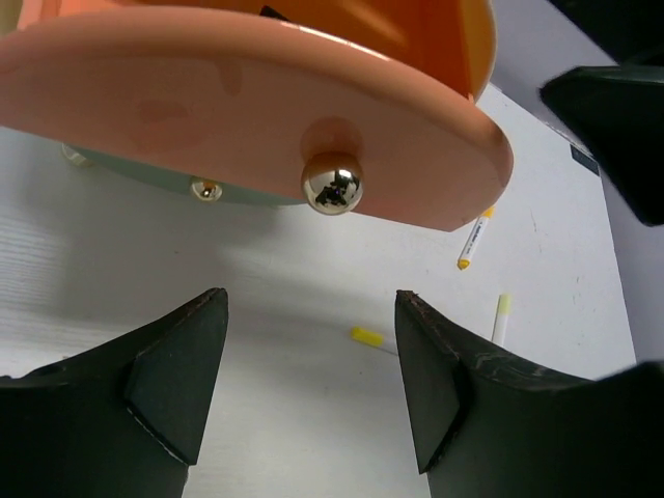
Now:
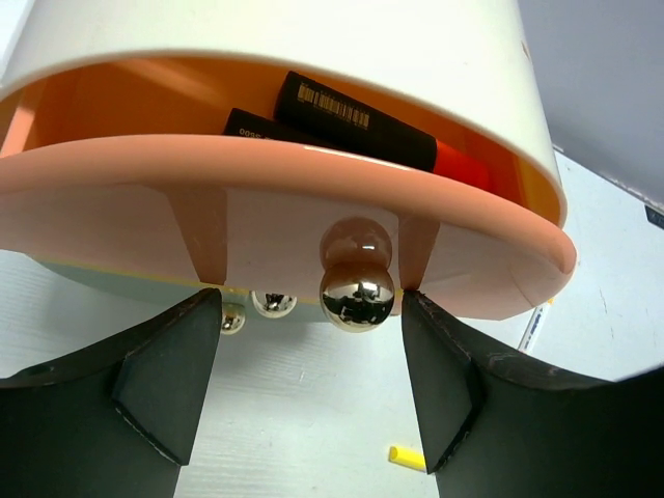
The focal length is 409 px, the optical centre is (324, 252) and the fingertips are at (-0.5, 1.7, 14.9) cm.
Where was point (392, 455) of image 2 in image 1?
[354, 333]
